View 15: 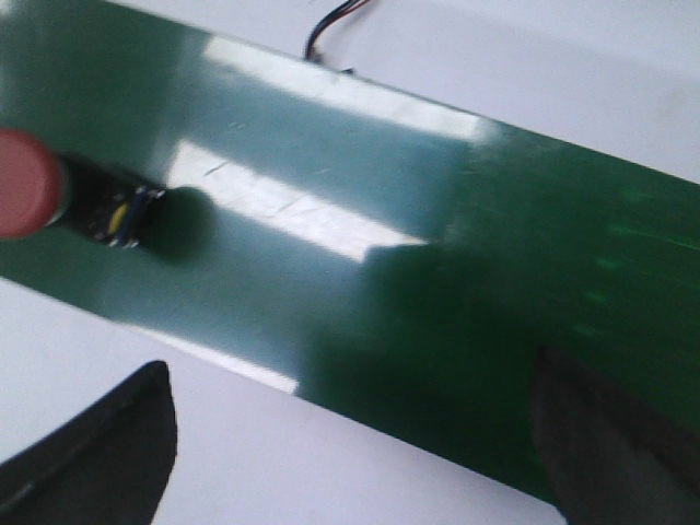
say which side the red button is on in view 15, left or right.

Left

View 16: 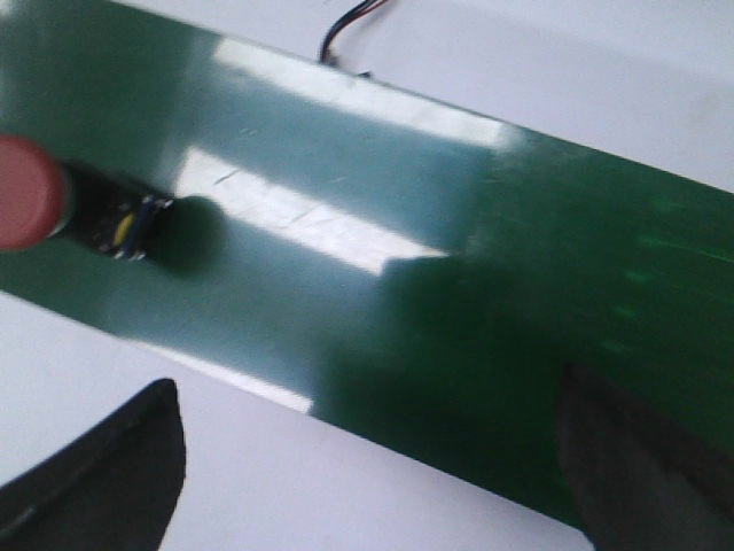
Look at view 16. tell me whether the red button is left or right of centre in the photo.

Left

